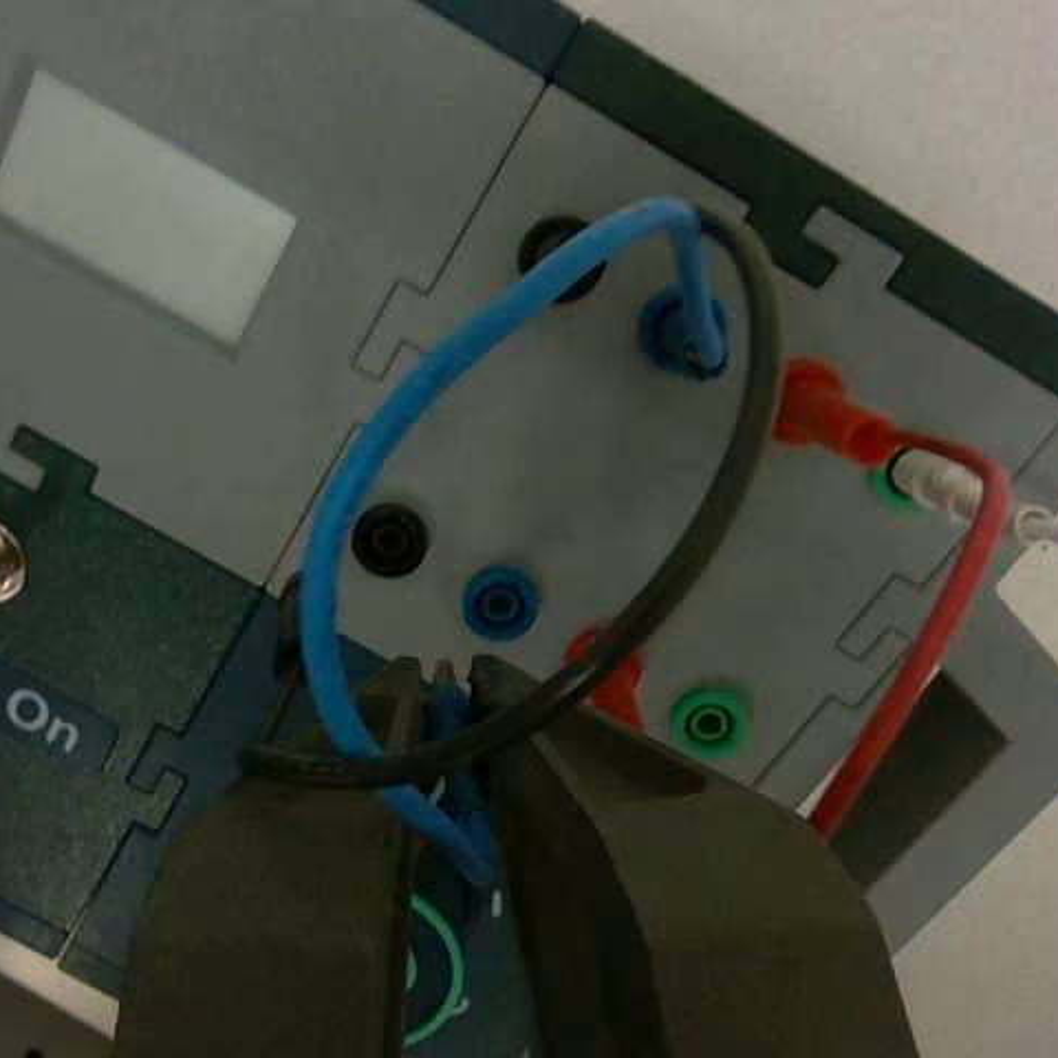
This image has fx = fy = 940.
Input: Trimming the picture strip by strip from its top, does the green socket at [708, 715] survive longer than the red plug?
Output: yes
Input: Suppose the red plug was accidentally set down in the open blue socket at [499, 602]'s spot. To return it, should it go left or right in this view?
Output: right
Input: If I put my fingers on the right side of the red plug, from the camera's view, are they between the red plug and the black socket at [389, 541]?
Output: no
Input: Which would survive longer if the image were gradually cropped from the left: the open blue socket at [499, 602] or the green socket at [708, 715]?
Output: the green socket
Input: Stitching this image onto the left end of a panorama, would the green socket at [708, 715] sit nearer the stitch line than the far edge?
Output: yes
